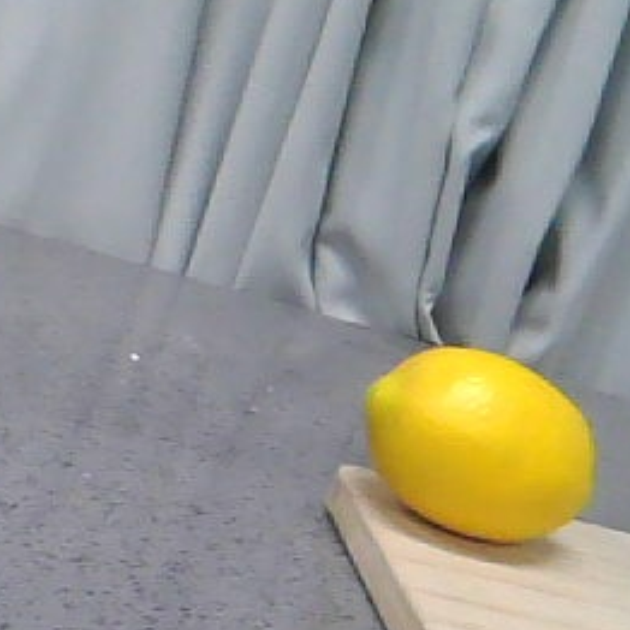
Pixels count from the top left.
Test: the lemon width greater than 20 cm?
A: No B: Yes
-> A
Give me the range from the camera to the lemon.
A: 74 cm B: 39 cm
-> B
